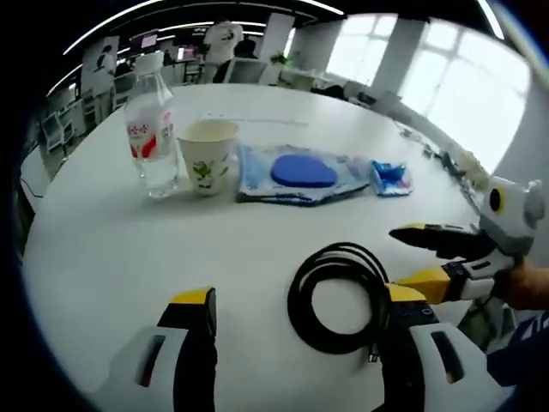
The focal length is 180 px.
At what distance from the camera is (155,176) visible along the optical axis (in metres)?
0.168

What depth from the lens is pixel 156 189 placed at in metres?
0.183

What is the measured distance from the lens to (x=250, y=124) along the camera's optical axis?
0.392 meters

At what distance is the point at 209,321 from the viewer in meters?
0.076

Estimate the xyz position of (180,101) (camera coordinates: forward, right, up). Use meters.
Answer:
(0.462, -0.391, 0.385)

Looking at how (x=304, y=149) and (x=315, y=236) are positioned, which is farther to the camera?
(x=304, y=149)

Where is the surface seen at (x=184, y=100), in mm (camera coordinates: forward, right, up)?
(468, -381, 390)

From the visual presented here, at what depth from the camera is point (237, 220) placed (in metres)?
0.202

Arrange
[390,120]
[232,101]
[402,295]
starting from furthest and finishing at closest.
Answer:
[390,120] > [232,101] > [402,295]

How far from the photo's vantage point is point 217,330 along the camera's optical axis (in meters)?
0.119

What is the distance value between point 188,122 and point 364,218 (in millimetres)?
435

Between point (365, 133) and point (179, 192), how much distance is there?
60.6 centimetres

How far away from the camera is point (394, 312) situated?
0.074 meters

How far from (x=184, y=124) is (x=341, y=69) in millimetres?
3943

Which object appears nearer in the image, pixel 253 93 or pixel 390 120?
pixel 253 93

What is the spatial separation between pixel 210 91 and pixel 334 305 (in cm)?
83.0

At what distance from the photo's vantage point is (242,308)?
13.9cm
